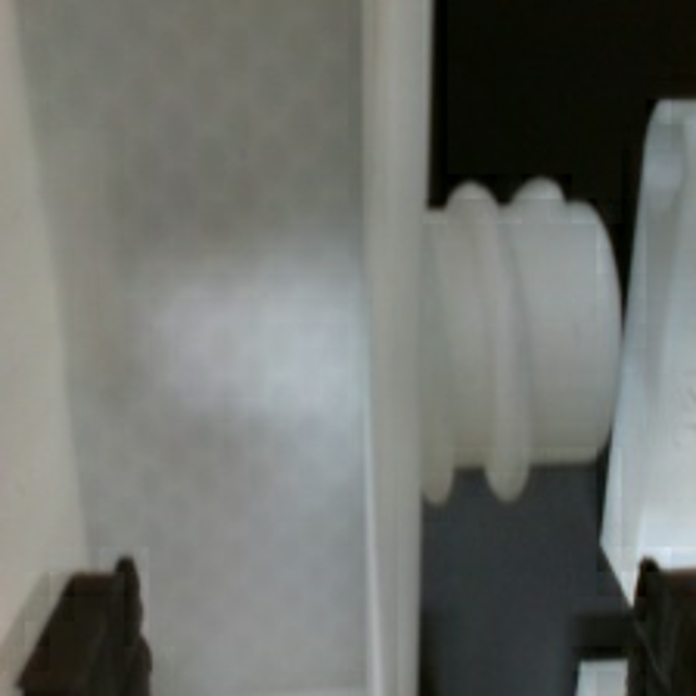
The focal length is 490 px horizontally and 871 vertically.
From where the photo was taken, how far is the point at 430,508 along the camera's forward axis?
10.7 cm

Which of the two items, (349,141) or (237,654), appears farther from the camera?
(237,654)

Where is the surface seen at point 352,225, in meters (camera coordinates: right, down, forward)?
(0.000, -0.012, 0.093)

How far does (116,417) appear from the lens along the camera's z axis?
98 millimetres

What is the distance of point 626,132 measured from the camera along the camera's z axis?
9.3 centimetres

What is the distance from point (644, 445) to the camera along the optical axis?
0.093 m

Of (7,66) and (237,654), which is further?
(237,654)

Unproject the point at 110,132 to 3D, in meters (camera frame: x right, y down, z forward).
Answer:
(-0.043, -0.021, 0.087)

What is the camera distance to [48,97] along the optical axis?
0.281 ft

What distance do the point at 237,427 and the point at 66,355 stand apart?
33mm

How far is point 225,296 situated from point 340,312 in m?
0.022

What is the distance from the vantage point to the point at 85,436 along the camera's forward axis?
98 millimetres

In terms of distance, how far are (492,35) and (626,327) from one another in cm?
4.3

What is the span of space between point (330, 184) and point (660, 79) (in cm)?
6.2

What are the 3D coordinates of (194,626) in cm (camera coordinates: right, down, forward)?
(-3.5, 3.5, 10.8)

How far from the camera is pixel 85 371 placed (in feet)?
0.313

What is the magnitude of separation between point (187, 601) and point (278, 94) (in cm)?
6.4

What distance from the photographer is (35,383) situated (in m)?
0.090

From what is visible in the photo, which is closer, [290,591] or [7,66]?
[7,66]

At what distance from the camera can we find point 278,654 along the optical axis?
11.1 cm

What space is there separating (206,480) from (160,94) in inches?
1.71
